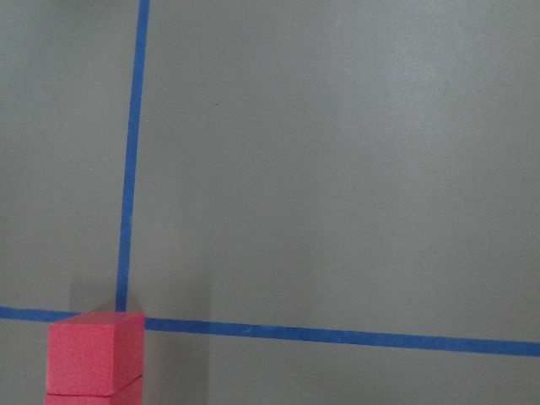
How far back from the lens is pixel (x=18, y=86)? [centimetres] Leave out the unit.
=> 36.7
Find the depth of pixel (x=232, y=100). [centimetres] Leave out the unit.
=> 33.6
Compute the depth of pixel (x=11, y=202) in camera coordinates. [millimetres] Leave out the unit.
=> 354
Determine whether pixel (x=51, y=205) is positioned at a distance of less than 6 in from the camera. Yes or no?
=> No.
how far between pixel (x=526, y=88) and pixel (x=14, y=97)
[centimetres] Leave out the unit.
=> 44.6
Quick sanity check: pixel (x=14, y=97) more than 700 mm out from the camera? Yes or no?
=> No.
